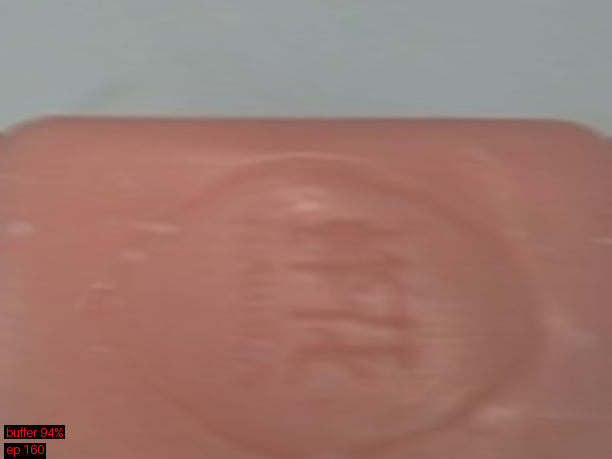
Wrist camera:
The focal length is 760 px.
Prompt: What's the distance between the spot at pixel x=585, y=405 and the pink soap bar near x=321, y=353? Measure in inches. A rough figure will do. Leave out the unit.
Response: 1

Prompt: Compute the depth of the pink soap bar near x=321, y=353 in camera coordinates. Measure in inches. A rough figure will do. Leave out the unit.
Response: 3

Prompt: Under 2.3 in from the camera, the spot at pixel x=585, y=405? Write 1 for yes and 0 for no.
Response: 0

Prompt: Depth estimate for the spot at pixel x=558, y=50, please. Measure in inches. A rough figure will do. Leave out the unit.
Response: 8

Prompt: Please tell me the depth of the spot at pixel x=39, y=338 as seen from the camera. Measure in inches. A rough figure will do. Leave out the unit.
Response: 3

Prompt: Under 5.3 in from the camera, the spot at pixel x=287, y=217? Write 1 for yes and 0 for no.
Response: 1

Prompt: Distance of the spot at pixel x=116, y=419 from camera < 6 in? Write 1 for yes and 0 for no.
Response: 1

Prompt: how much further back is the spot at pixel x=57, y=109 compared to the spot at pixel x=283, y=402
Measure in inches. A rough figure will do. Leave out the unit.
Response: 4

